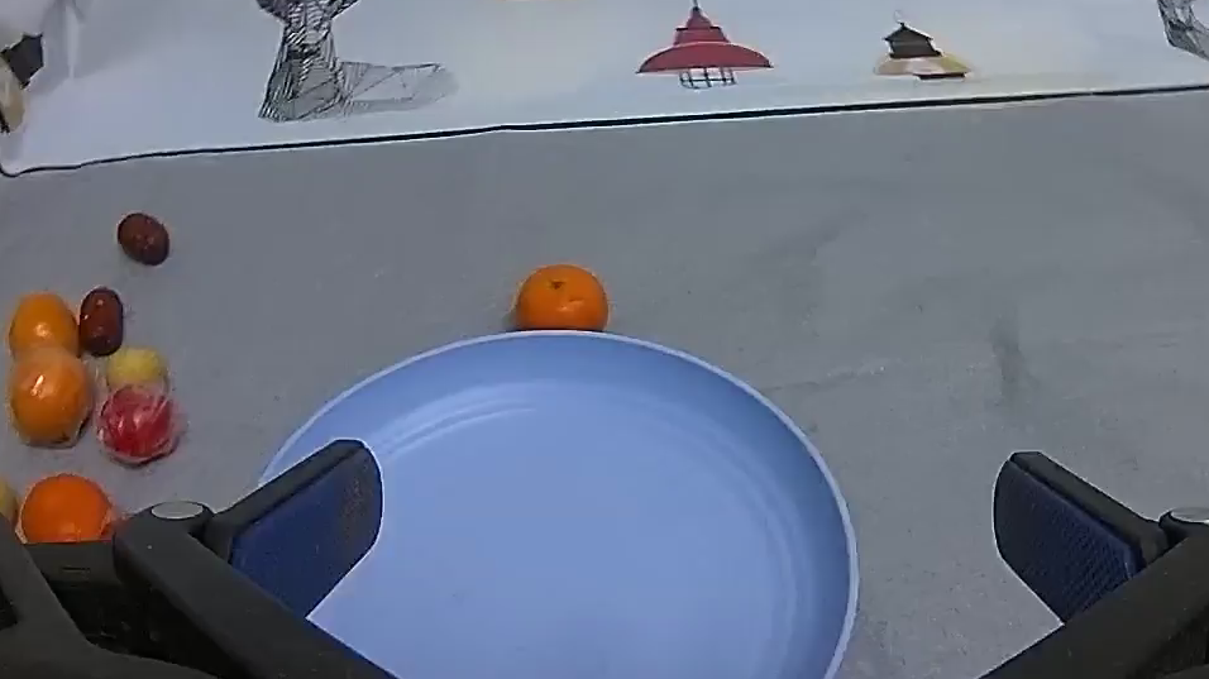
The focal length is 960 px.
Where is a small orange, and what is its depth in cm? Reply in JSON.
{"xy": [560, 300], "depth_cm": 38.1}
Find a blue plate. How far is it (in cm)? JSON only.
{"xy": [603, 522], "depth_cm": 31.4}
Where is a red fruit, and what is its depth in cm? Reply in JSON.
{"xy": [139, 425], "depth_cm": 31.8}
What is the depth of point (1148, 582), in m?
0.075
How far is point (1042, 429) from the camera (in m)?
0.350
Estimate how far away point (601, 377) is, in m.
0.356
